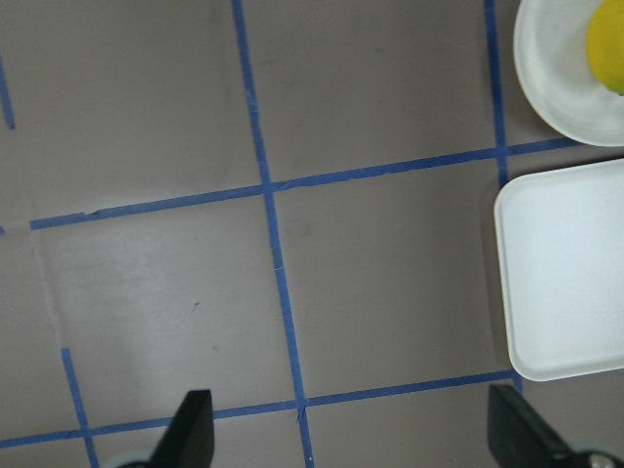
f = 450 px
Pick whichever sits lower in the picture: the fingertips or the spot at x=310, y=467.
The spot at x=310, y=467
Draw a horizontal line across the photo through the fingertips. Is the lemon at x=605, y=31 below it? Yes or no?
No
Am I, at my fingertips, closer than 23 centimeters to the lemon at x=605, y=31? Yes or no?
No
